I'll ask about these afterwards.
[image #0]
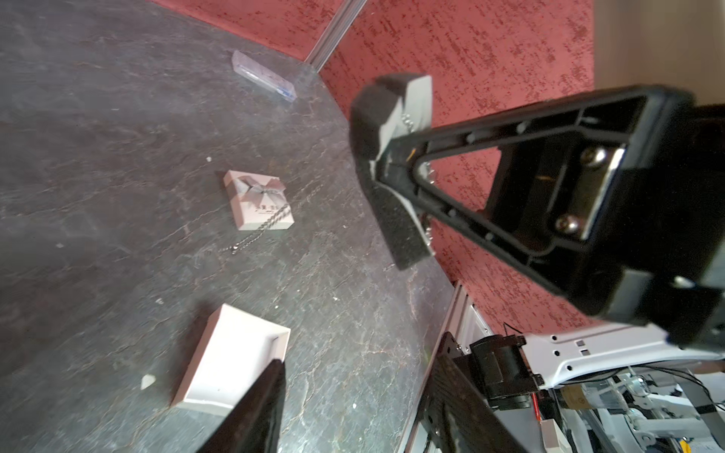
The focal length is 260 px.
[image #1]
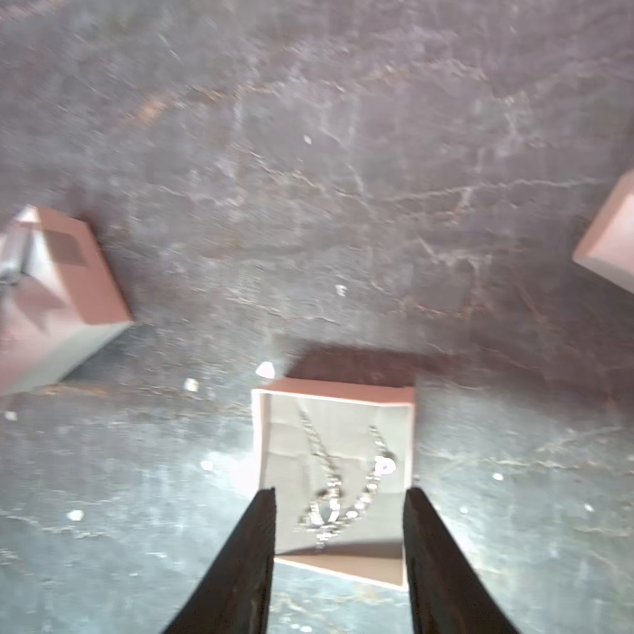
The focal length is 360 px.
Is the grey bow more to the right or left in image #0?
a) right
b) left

b) left

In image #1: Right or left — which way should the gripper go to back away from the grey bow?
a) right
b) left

a) right

